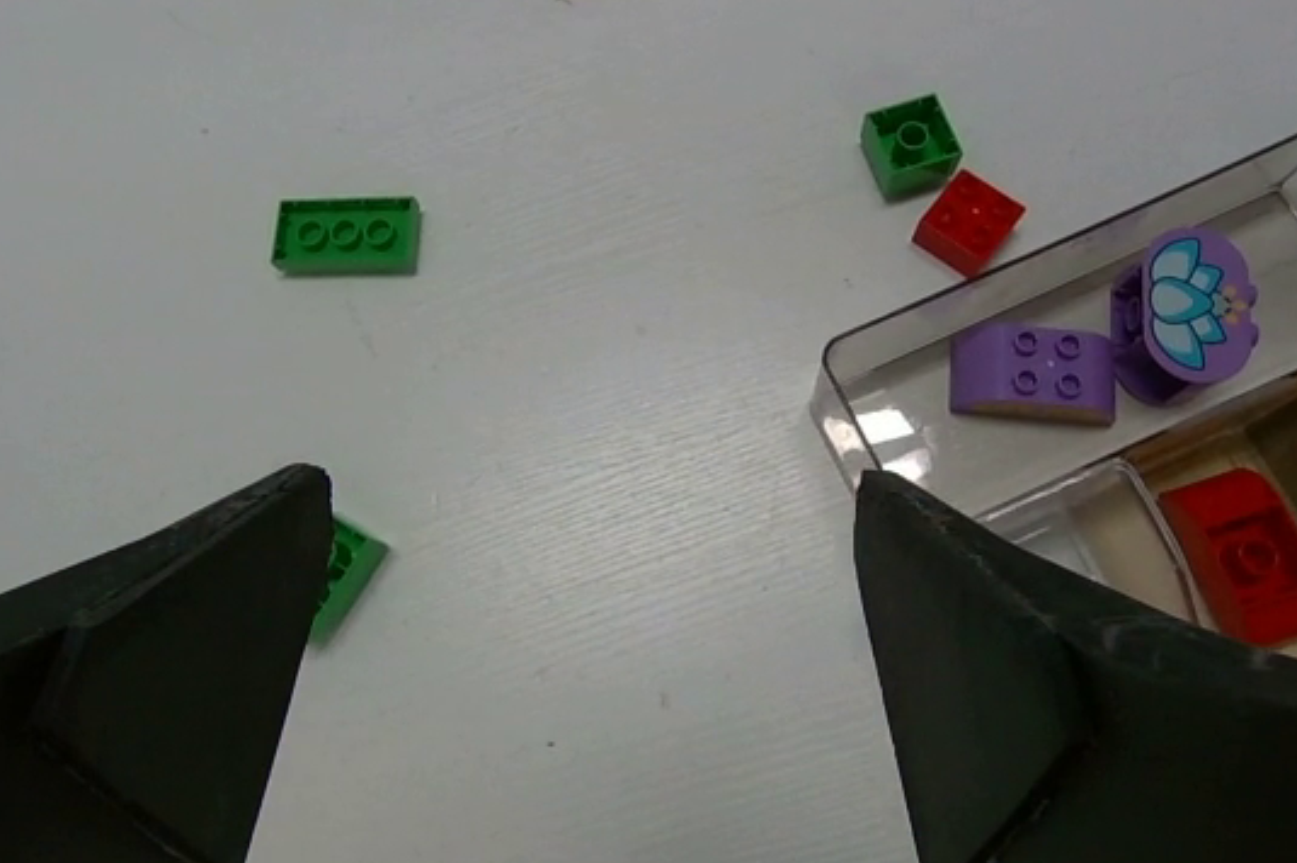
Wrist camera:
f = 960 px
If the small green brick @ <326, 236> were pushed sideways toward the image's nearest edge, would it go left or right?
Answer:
left
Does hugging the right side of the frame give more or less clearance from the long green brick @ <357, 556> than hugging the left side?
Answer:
more
